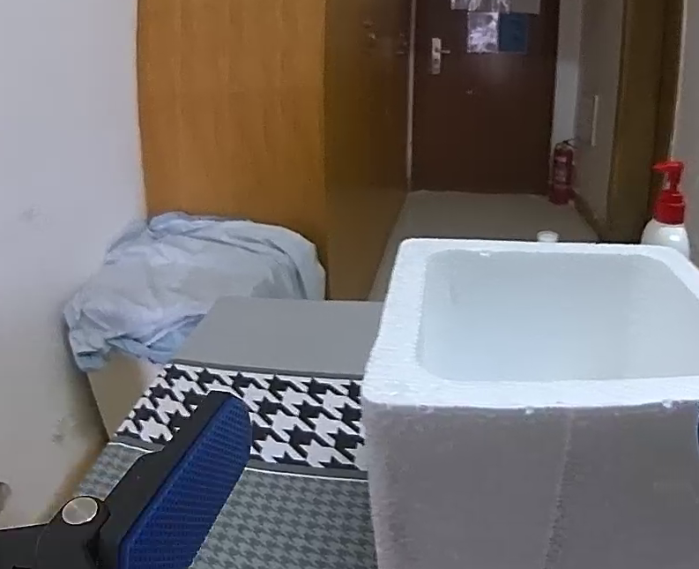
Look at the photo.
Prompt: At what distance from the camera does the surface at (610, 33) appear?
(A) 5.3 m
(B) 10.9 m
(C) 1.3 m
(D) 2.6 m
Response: (D) 2.6 m

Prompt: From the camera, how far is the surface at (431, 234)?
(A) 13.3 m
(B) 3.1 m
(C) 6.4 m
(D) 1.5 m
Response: (B) 3.1 m

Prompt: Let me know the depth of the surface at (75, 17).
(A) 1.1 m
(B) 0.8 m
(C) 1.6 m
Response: (A) 1.1 m

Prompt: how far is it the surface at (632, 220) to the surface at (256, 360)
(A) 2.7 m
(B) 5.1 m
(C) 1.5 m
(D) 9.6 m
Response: (A) 2.7 m

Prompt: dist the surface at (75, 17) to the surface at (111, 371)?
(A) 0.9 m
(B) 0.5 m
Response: (A) 0.9 m

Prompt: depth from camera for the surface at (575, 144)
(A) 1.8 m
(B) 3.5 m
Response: (B) 3.5 m

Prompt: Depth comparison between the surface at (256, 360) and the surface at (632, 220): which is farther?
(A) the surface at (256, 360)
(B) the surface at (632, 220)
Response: (B) the surface at (632, 220)

